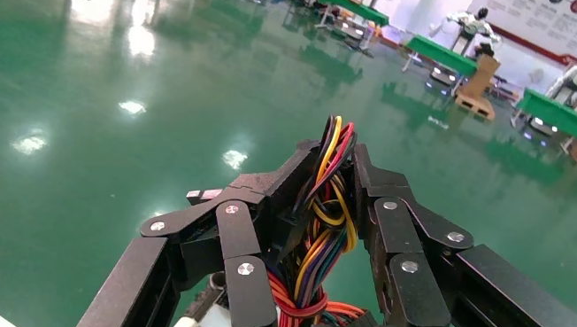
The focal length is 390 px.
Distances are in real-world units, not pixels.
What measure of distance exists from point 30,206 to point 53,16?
7.149 feet

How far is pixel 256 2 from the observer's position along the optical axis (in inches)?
258.14

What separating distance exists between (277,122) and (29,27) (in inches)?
75.71

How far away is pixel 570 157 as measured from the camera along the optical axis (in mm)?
5655

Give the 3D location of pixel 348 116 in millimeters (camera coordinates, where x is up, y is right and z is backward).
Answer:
(466, 593, -3786)

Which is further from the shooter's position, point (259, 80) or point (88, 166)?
point (259, 80)

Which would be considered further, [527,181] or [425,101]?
[425,101]

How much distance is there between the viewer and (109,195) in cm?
180.8

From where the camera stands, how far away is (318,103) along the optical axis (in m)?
3.683

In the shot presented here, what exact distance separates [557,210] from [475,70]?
10.489 ft

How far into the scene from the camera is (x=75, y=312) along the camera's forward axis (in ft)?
4.414

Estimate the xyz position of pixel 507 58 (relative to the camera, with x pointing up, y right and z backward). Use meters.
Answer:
(2.155, 4.519, -7.639)

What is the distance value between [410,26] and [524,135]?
350.2 centimetres

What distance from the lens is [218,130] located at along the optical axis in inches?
101.65

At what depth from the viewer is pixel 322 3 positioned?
25.002 feet

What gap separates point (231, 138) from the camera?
2559 mm

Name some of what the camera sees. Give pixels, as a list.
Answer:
- wires (323, 227)

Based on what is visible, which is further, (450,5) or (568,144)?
(450,5)
